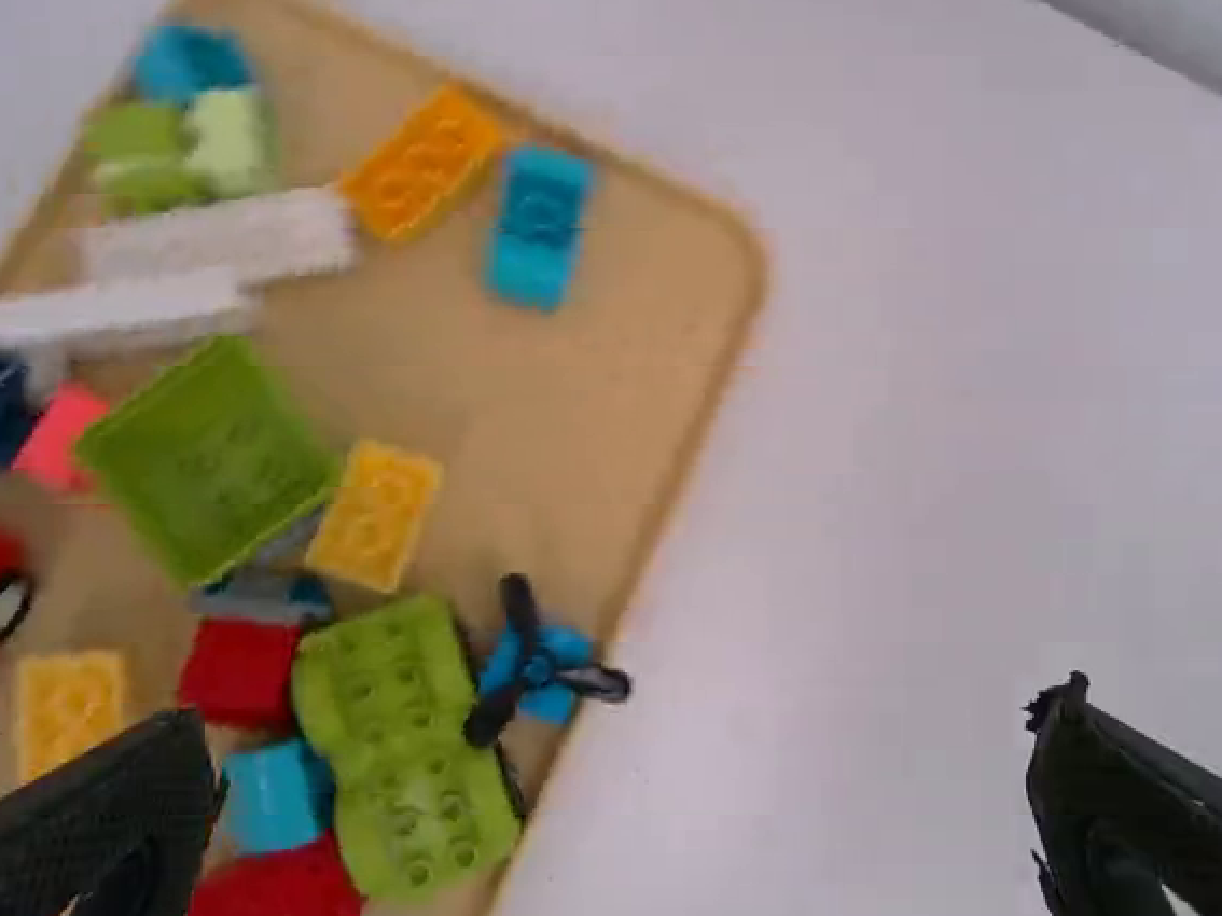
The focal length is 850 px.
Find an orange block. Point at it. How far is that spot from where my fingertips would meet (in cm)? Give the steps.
Where the fingertips would meet: pixel (624, 749), depth ≈ 9.5 cm
Orange block: pixel (423, 162), depth ≈ 32.4 cm
Ahead = object depth − fingertip depth = 32.4 − 9.5 = 22.9 cm
Right of the fingertips ≈ -7.6 cm
Down from the fingertips ≈ -14.3 cm
Straight-line distance = √(ahead² + right² + down²) = √(22.9² + (-7.6)² + (-14.3)²) = 28.0 cm
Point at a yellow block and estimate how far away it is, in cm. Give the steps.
Position in the image: (376, 516)
Edges: (347, 581), (404, 451)
Apparent size = √((404 − 347)² + (581 − 451)²) = 142 px
Actual size ≈ 5.0 cm
Distance = focal length × actual size / apparent size = 850 × 5.0 / 142 = 29.9 cm
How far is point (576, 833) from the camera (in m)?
0.315
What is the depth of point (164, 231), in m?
0.311
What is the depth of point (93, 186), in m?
0.322
